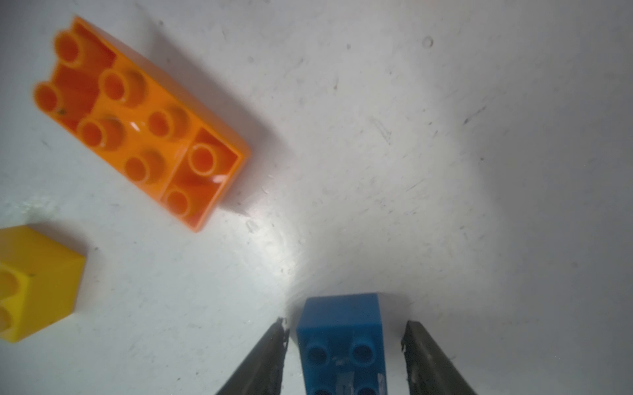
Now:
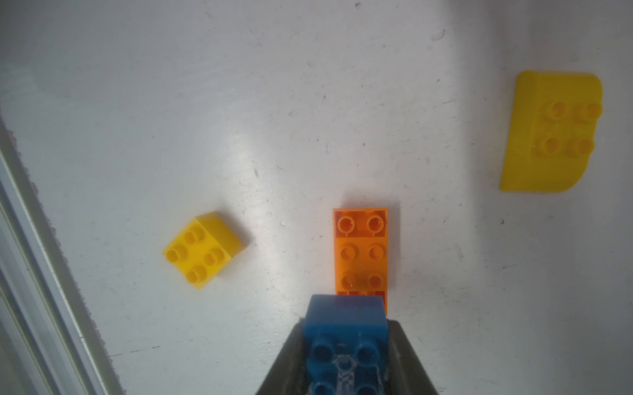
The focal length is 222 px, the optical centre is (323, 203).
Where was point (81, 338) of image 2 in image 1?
out of view
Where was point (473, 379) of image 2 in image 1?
[509, 312]
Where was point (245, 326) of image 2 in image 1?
[148, 359]
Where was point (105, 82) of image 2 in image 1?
out of view
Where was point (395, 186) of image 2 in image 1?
[250, 53]
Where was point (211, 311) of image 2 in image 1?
[98, 355]
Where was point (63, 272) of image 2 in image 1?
out of view
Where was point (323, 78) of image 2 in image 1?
out of view
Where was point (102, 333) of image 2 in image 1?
out of view
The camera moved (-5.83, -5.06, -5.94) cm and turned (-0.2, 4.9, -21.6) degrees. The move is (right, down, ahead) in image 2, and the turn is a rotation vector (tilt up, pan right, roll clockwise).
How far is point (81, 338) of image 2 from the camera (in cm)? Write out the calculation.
Same point in image 1: out of view, so can't triangulate
Estimated depth ~ 16.6 cm
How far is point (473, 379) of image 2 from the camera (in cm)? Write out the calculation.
Same point in image 1: (509, 312)
Lens distortion: small, but non-square pixels can throw off triangulation
Estimated depth ~ 15.6 cm
